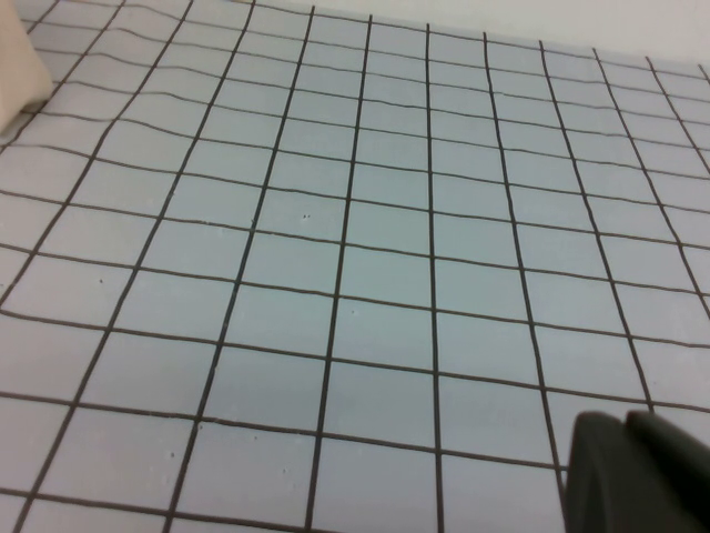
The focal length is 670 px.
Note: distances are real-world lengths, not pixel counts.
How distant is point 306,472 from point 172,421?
70mm

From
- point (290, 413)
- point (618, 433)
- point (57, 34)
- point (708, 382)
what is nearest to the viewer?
point (618, 433)

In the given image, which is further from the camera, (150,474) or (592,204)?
(592,204)

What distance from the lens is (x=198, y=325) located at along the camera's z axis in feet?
1.216

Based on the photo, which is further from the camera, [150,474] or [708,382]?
[708,382]

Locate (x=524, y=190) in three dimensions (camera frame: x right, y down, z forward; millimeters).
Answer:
(129, -68, 510)

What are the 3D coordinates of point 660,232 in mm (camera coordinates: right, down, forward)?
(225, -35, 497)

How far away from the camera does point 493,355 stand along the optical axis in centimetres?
38.4

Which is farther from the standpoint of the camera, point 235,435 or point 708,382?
point 708,382

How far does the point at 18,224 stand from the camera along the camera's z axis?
409 mm

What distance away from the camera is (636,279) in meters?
0.453

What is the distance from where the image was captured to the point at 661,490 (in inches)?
3.42

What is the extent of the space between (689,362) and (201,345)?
0.285 meters

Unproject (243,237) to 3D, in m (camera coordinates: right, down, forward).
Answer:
(-0.069, -0.028, 0.427)

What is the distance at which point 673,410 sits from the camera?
1.232 ft

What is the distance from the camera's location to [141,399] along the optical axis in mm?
333

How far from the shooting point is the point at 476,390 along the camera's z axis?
365 mm

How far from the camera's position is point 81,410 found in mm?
324

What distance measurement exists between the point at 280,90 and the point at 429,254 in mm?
219

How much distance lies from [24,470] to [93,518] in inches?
1.58

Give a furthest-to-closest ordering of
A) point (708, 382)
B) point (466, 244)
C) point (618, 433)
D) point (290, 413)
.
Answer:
point (466, 244) > point (708, 382) > point (290, 413) > point (618, 433)

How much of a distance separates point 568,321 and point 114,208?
293 mm

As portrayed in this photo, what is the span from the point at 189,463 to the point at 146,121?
0.956 feet
